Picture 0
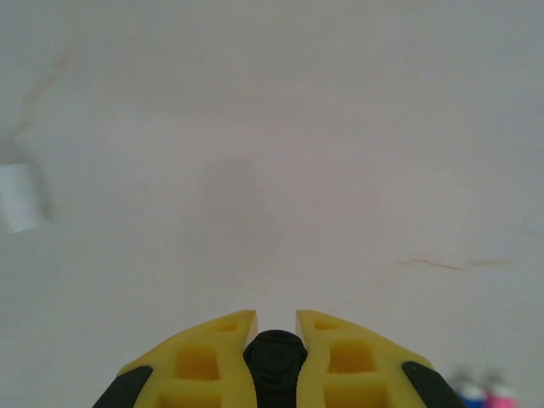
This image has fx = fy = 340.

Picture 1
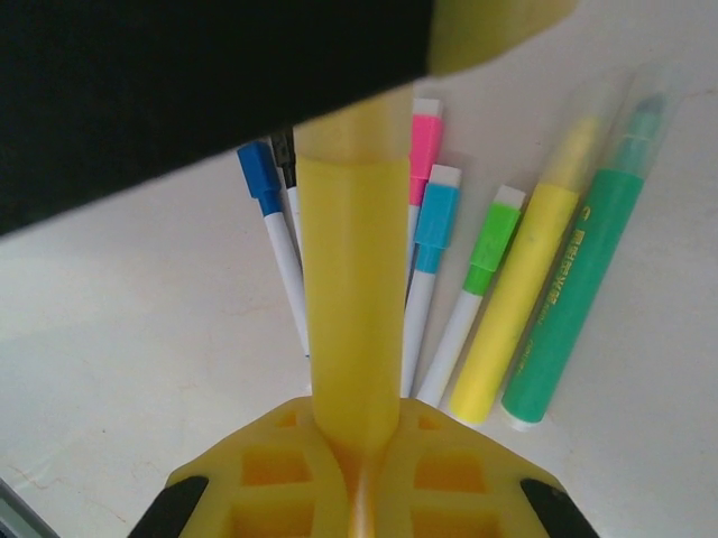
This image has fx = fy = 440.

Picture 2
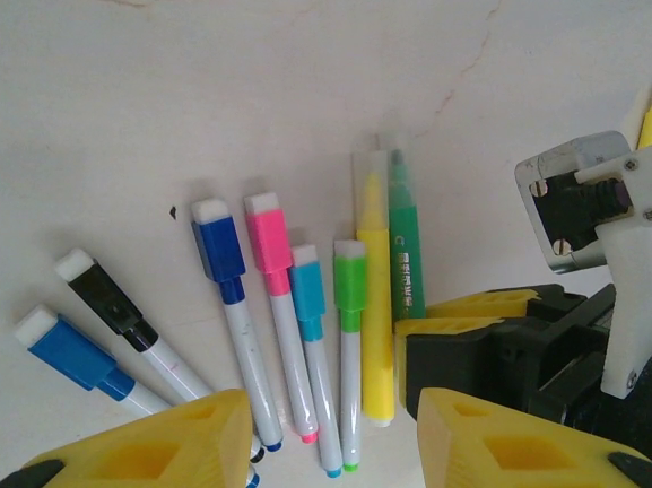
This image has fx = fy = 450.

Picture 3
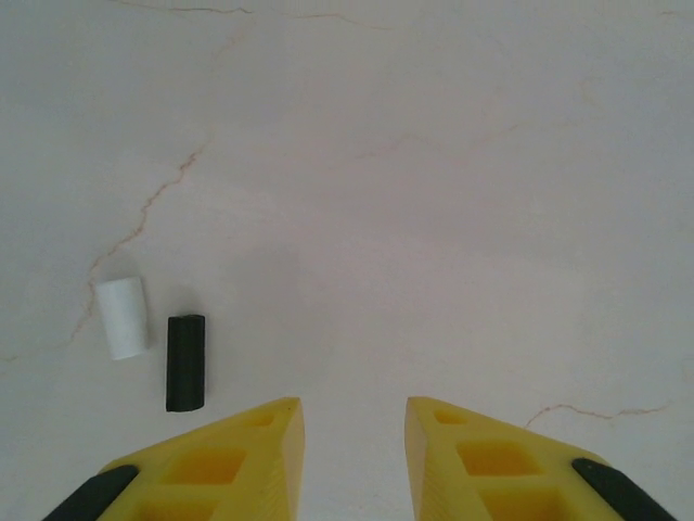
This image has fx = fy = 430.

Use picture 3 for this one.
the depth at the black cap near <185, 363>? 6.8 inches
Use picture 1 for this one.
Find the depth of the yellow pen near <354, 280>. 2.5 inches
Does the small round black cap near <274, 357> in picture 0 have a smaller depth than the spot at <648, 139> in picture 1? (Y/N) Y
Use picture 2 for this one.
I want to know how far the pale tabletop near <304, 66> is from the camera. 7.3 inches
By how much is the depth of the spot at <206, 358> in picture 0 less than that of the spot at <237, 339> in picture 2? 4.1 inches
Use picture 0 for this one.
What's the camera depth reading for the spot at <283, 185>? 7.2 inches
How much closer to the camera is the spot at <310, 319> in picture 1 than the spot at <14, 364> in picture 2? 2.8 inches
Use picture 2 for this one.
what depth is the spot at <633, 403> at 5.3 inches
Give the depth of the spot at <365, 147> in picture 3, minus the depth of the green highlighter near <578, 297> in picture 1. 1.9 inches
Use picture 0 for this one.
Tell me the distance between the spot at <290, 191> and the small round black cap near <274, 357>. 4.4 inches
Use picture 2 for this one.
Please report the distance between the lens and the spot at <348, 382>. 8.2 inches
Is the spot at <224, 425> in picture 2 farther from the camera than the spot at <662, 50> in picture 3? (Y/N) N
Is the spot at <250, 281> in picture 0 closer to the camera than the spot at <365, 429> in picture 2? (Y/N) Y
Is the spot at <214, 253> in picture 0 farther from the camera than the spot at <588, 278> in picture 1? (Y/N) Y
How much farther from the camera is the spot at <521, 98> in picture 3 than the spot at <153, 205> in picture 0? 1.6 inches
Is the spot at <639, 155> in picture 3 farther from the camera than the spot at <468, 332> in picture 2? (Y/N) Y
